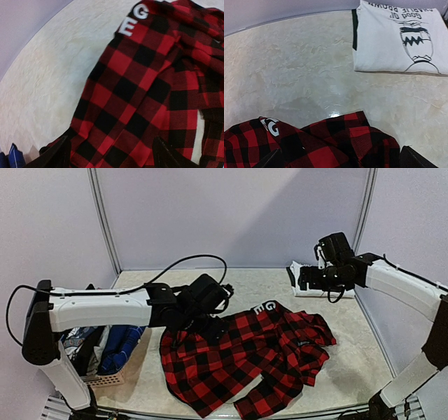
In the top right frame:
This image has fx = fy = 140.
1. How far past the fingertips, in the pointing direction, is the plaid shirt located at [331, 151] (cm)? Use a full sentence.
Looking down the gripper's axis, the fingertips are behind the plaid shirt located at [331, 151] by 8.4 centimeters.
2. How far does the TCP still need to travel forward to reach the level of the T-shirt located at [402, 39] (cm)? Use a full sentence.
Counting only the direction the gripper points, the T-shirt located at [402, 39] is ahead of the jaw tips by 25.3 centimeters.
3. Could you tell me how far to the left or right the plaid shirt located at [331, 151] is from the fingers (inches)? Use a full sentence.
The horizontal offset in the image from the tool tip to the plaid shirt located at [331, 151] is 0.6 inches left.
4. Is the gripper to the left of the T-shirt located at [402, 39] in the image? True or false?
true
